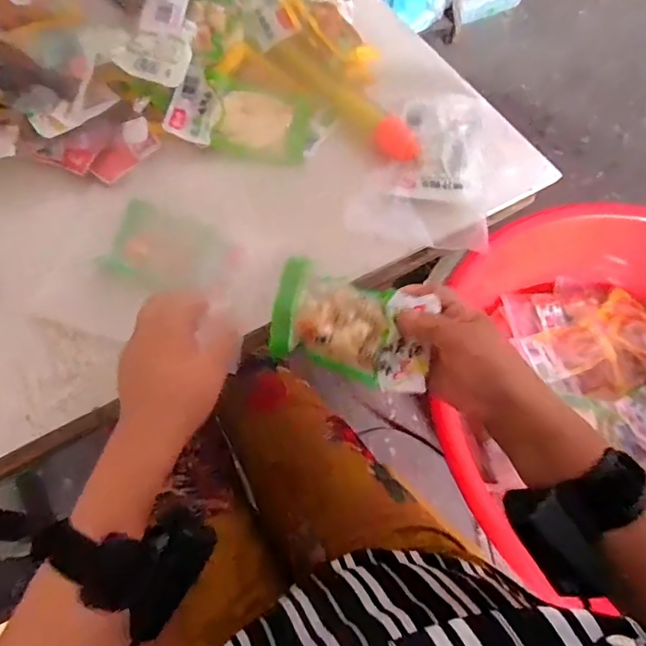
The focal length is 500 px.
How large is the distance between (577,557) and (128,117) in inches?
20.08

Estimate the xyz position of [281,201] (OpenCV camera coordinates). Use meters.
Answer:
(-0.041, -0.117, 0.465)

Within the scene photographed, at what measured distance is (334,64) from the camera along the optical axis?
498 millimetres

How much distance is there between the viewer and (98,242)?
424mm

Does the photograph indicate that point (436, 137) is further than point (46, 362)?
Yes

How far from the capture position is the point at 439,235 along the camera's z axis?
1.472 ft

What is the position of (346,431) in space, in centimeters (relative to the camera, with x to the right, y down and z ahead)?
(2.1, 10.8, 51.9)

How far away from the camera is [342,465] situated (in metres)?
0.493

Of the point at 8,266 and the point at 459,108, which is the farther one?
the point at 459,108

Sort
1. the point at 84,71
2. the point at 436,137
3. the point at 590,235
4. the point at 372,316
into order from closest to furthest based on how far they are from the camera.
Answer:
the point at 372,316
the point at 84,71
the point at 436,137
the point at 590,235

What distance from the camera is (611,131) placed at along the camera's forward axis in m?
1.219

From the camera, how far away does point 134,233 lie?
42.7 centimetres

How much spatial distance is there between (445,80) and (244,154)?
0.763 feet

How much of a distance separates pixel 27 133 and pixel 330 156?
11.55 inches

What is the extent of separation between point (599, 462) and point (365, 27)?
505mm

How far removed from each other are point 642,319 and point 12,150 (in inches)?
39.14

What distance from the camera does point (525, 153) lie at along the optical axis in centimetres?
50.5

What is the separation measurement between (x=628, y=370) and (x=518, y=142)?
55.8 cm

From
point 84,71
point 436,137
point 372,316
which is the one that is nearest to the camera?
point 372,316

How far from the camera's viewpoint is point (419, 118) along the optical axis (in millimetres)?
499

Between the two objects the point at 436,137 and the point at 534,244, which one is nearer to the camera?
the point at 436,137

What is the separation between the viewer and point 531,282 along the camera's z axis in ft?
3.636

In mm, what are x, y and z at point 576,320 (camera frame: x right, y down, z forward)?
(440, -9, 929)
